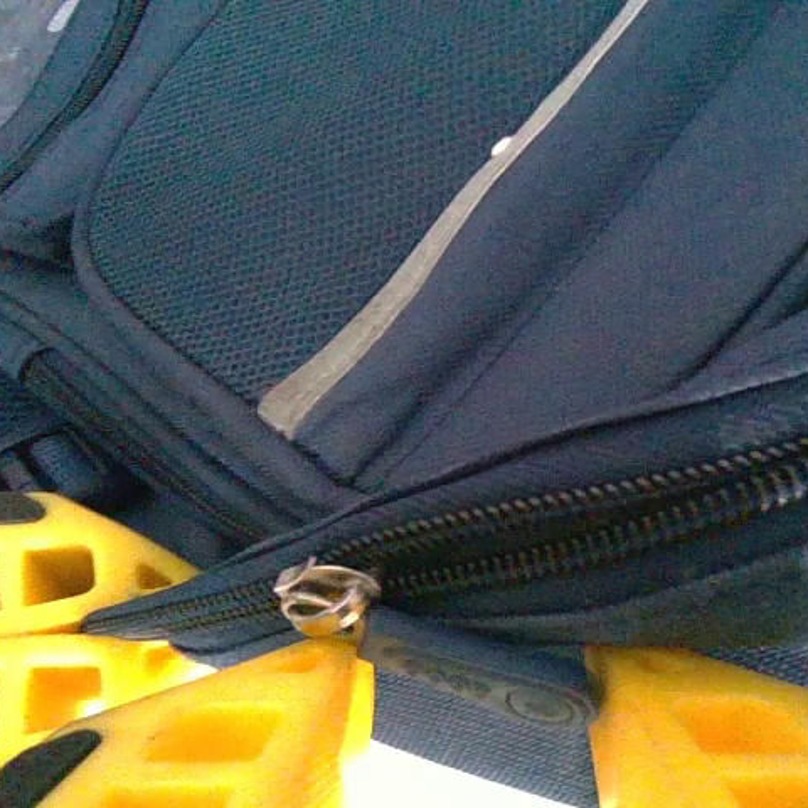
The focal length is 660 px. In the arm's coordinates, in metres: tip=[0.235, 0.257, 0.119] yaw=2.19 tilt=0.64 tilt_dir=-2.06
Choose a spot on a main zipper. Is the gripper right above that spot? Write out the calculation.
Main zipper: pixel (573, 531)
Spot straight below the gripper: (483, 661)
Error right in the picture ≈ 0.016 m
Error up in the picture ≈ 0.019 m
Picture right, in the arm's axes = (cos(yaw), sin(yaw)) = (cos(2.19), sin(2.19)) = (-0.580, 0.814)
Picture up, in the arm's axes = (-sin(yaw), cos(yaw)) = (-0.814, -0.580)
Move = error right × picture right + error up × picture up = 0.016 × (-0.580, 0.814) + 0.019 × (-0.814, -0.580) = (-0.025, 0.002) m
New position = tip + move = (0.235, 0.257) + (-0.025, 0.002) = (0.210, 0.259) m
Length of the move = √((-0.025)² + 0.002²) = 0.025 m
Lined up (within 0.02 m)? 0.025 ≥ 0.02, so no
